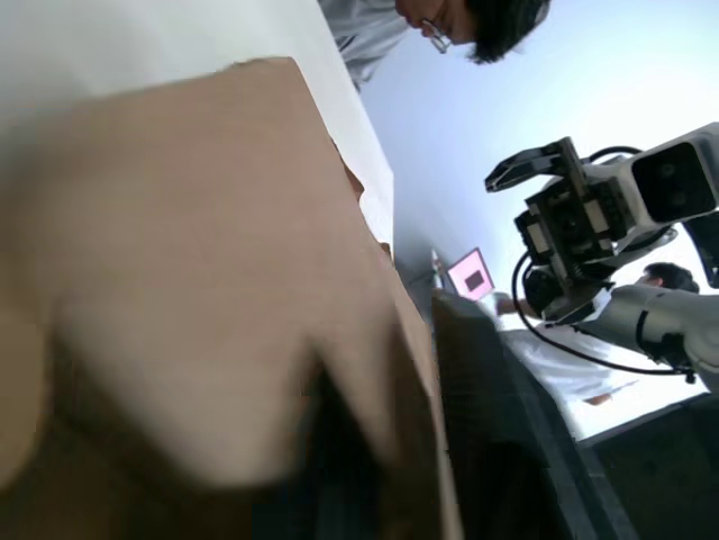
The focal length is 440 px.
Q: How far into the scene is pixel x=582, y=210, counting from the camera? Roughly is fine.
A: 251 mm.
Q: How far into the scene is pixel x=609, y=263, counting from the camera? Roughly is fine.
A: 268 mm.
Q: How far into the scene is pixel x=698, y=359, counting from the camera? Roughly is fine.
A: 345 mm.
